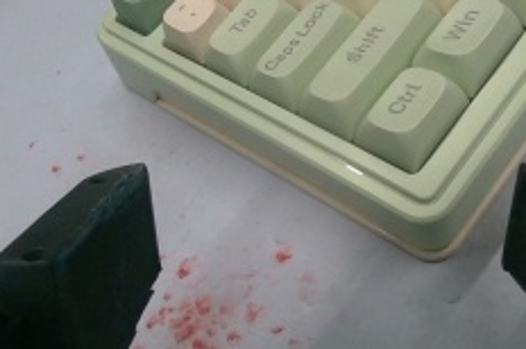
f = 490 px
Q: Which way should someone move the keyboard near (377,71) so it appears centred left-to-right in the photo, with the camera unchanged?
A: left
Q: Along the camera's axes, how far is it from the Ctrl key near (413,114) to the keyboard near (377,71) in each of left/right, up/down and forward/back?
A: 7 millimetres left, 13 millimetres up and 9 millimetres forward
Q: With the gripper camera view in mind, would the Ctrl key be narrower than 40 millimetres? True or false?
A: true
